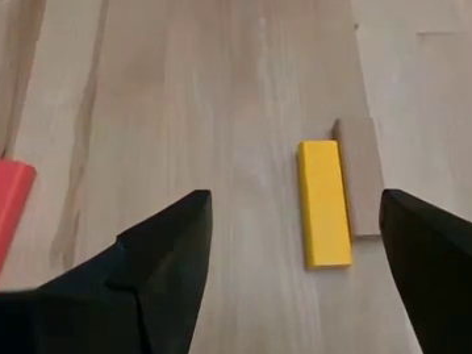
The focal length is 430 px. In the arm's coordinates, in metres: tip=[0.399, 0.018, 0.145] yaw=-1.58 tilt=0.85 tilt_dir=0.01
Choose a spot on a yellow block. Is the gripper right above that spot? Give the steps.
Yellow block: at (324, 203)
Going straight down, the gripper lands at: (283, 290)
Gap right in the image ≈ 0.025 m
Gap up in the image ≈ 0.046 m
Image right, in the arm's axes = (cos(yaw), sin(yaw)) = (cos(-1.58), sin(-1.58)) = (-0.009, -1.000)
Image up, in the arm's axes = (-sin(yaw), cos(yaw)) = (1.000, -0.009)
Move = gap right × image right + gap up × image up = 0.025 × (-0.009, -1.000) + 0.046 × (1.000, -0.009) = (0.046, -0.025) m
Target = tip + move = (0.399, 0.018) + (0.046, -0.025) = (0.445, -0.007) m
Length of the move = √(0.046² + (-0.025)²) = 0.052 m
Lined up (within 0.02 m)? 0.052 ≥ 0.02, so no
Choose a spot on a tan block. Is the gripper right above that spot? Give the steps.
Tan block: at (359, 173)
Going straight down, the gripper lands at: (283, 290)
Gap right in the image ≈ 0.047 m
Gap up in the image ≈ 0.065 m
Image right, in the arm's axes = (cos(yaw), sin(yaw)) = (cos(-1.58), sin(-1.58)) = (-0.009, -1.000)
Image up, in the arm's axes = (-sin(yaw), cos(yaw)) = (1.000, -0.009)
Move = gap right × image right + gap up × image up = 0.047 × (-0.009, -1.000) + 0.065 × (1.000, -0.009) = (0.065, -0.048) m
Target = tip + move = (0.399, 0.018) + (0.065, -0.048) = (0.464, -0.030) m
Length of the move = √(0.065² + (-0.048)²) = 0.081 m
Lined up (within 0.02 m)? 0.081 ≥ 0.02, so no
